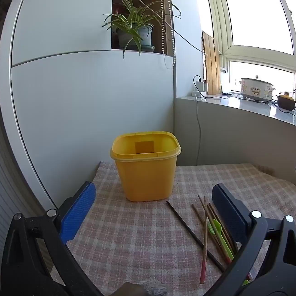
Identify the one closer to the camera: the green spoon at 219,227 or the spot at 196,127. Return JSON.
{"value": "green spoon at 219,227"}
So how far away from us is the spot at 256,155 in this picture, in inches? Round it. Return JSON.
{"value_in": 16}
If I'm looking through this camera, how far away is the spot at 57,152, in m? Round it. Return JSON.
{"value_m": 0.35}
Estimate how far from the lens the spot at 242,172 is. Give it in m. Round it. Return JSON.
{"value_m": 0.38}
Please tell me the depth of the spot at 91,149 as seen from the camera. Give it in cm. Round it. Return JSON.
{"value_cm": 43}
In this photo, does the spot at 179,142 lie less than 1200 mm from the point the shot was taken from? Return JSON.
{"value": true}
